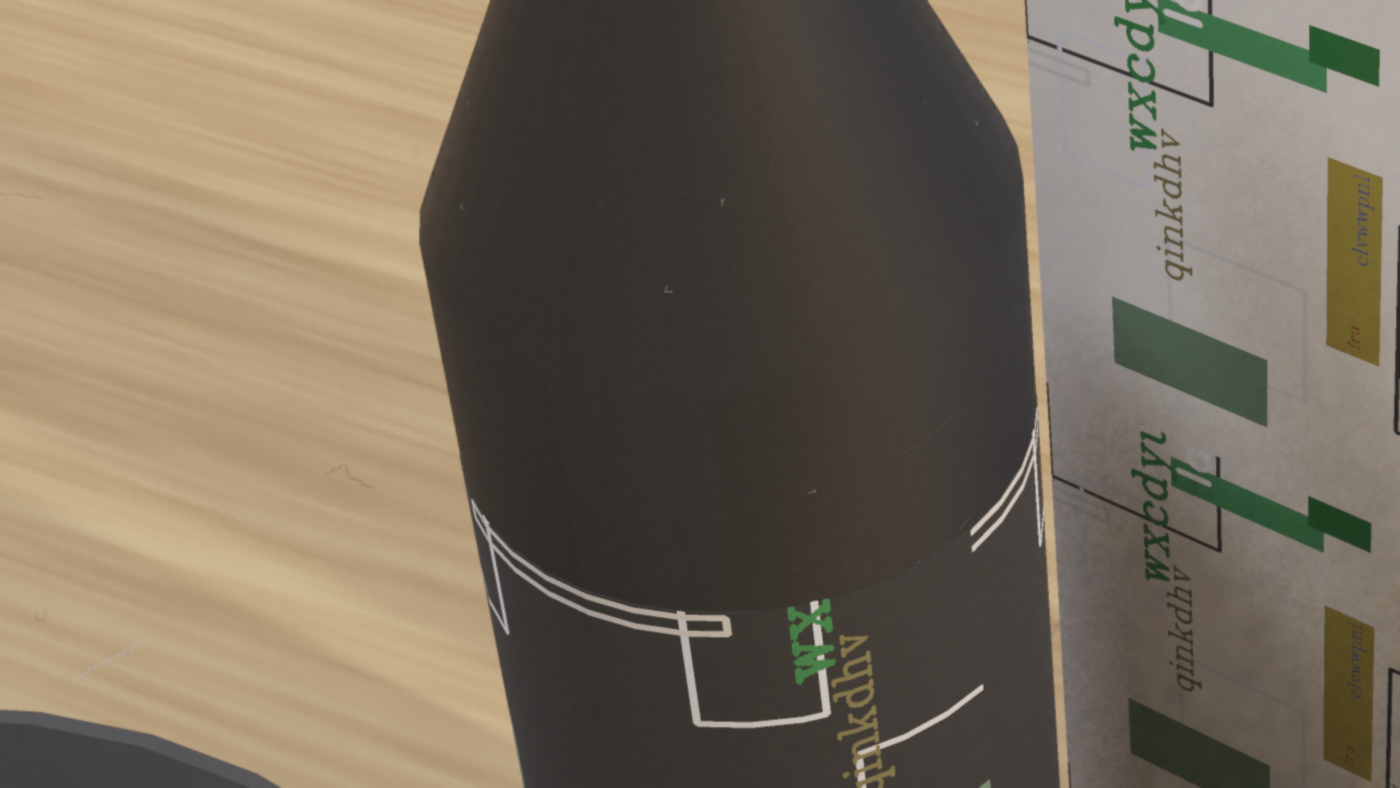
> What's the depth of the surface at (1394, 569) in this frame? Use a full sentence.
The surface at (1394, 569) sits 0.511 metres from the camera.
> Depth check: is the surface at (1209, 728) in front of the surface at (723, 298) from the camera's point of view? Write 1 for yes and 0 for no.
0
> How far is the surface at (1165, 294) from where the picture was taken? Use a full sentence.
Measured from the camera, the surface at (1165, 294) is 0.510 metres away.
